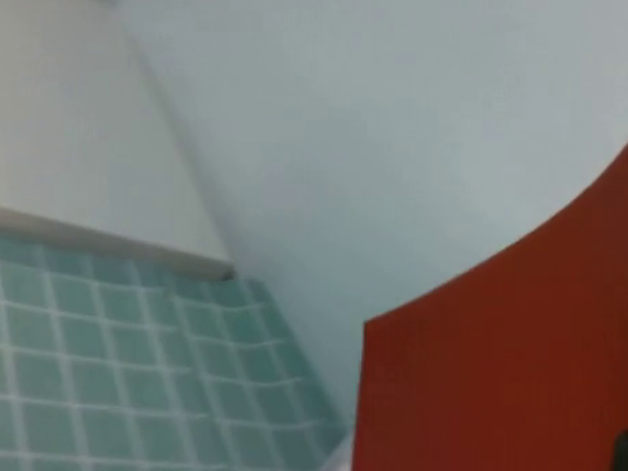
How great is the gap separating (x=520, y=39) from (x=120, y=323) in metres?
0.383

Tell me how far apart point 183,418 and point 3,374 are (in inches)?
5.13

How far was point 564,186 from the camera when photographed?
23.19 inches

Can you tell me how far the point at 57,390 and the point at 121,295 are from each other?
0.441 feet

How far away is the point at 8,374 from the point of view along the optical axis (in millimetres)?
569

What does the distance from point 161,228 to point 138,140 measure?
0.157 m

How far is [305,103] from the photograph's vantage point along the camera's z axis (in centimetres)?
81.3

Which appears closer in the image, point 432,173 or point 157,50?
point 432,173

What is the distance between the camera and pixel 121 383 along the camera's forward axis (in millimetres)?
614

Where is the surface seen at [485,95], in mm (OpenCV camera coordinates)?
(135, -110, 651)

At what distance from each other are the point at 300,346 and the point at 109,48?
50.8cm

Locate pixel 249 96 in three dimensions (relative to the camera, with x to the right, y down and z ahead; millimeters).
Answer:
(-68, -146, 881)

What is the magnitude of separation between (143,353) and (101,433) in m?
0.098

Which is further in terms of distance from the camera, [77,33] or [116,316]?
[77,33]

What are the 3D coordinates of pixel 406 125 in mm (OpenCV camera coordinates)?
(79, -94, 711)

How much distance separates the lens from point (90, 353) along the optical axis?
0.624m

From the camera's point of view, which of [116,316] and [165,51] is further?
[165,51]

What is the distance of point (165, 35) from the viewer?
1021 mm

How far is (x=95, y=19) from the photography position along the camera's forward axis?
1113mm

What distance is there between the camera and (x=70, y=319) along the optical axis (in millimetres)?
644

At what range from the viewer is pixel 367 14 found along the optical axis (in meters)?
0.760
